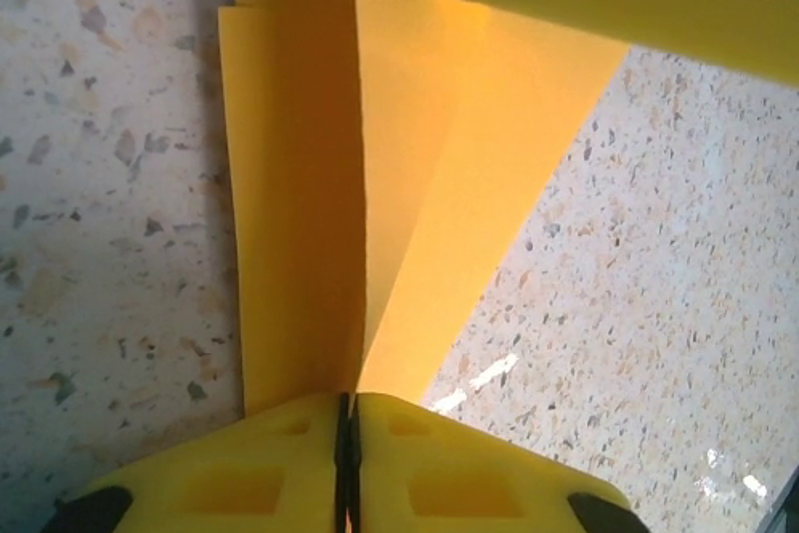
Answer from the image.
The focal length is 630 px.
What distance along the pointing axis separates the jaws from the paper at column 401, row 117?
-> 19 mm
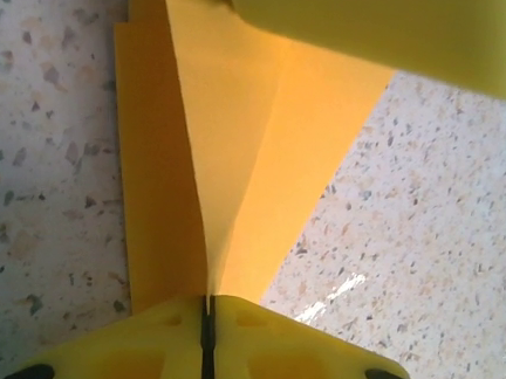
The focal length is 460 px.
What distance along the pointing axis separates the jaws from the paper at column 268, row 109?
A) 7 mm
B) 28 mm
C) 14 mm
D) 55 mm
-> B)
